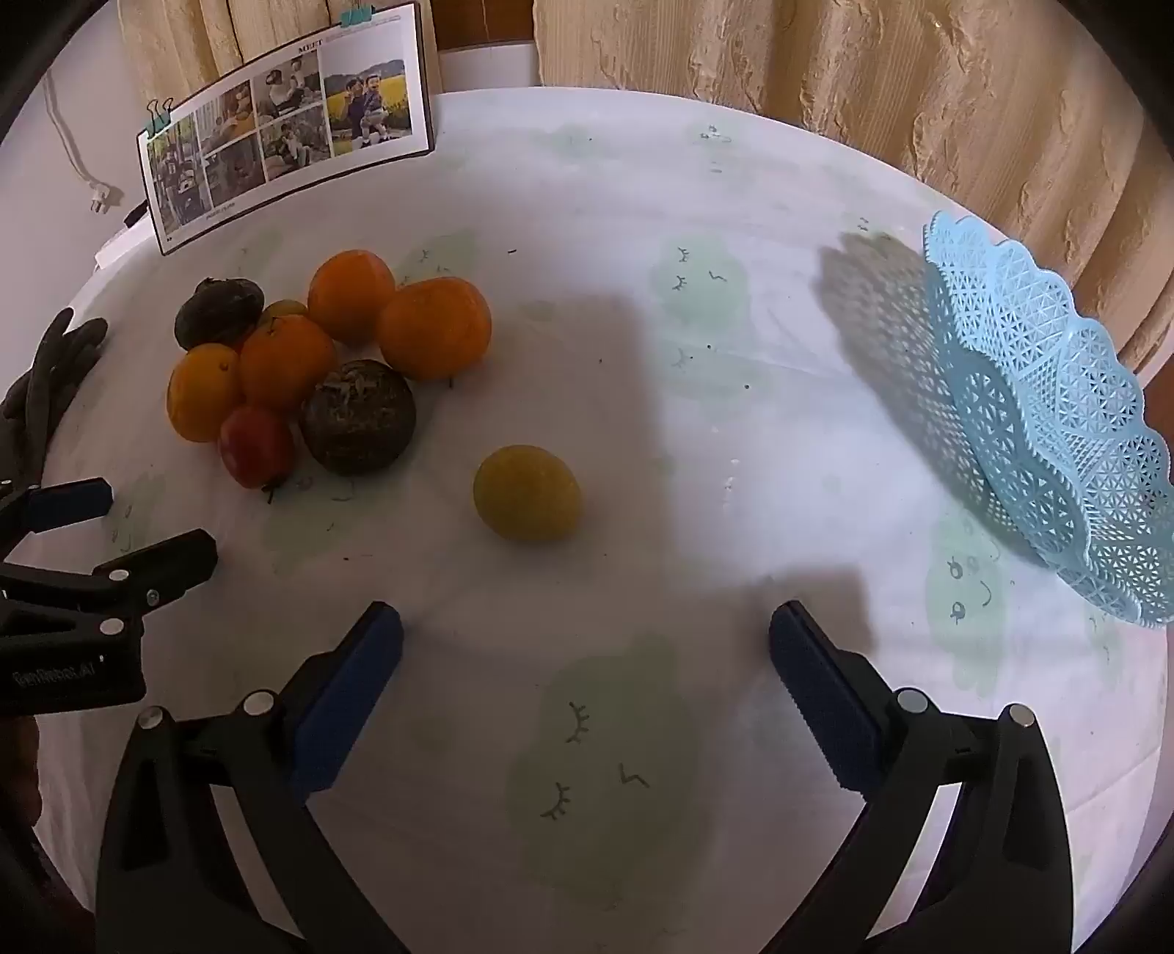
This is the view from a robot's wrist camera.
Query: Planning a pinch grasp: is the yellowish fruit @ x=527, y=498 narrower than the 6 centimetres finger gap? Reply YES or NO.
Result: YES
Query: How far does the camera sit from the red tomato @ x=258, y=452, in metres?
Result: about 0.117 metres
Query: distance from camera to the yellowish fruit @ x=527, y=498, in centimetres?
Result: about 11.1 centimetres
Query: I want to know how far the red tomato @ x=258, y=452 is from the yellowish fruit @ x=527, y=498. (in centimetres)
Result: about 9.0 centimetres
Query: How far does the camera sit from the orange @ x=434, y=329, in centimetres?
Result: about 12.7 centimetres
